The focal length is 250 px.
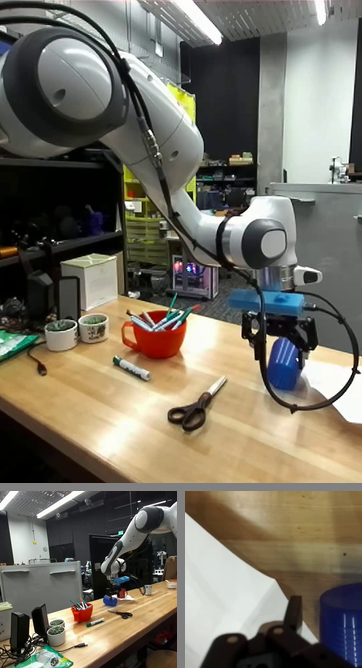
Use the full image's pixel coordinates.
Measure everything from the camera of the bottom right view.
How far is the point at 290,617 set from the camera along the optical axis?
12.8cm

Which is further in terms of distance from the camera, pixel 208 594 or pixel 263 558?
pixel 208 594

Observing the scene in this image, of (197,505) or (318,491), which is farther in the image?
(197,505)

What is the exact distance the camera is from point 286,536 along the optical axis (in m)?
0.210

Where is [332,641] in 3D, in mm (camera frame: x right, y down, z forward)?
(39, 41, 163)

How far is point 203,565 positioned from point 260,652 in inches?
5.78

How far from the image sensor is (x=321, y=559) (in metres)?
0.208

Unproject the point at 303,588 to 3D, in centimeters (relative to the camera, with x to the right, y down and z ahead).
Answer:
(2.7, 0.8, 22.2)

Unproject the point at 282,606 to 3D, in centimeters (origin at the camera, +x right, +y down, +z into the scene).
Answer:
(0.8, 2.5, 23.4)

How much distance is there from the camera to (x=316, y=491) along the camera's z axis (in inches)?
7.49

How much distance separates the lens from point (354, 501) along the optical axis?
184mm

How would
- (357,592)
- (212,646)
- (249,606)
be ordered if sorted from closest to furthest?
1. (212,646)
2. (357,592)
3. (249,606)

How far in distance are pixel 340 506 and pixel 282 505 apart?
0.046 meters

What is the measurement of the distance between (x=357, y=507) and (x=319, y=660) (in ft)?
0.454

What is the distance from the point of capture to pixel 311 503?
19.4cm

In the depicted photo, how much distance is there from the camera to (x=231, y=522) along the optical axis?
0.219 metres

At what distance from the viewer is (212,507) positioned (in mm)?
219

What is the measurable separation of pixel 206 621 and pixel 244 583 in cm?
6.0

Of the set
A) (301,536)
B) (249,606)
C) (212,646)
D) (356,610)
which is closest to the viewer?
(212,646)

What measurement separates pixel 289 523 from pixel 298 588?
57mm

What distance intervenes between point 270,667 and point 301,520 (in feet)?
0.407

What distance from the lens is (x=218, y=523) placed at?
0.731ft

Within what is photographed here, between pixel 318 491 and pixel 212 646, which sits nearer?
pixel 212 646
